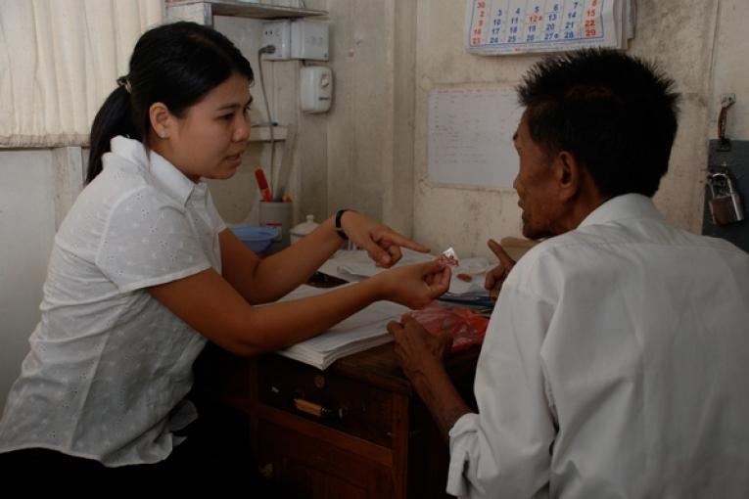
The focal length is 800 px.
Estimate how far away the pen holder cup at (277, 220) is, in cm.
245.7
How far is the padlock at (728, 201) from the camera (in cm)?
178.8
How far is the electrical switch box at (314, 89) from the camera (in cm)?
256.8
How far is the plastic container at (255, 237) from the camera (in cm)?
224.6
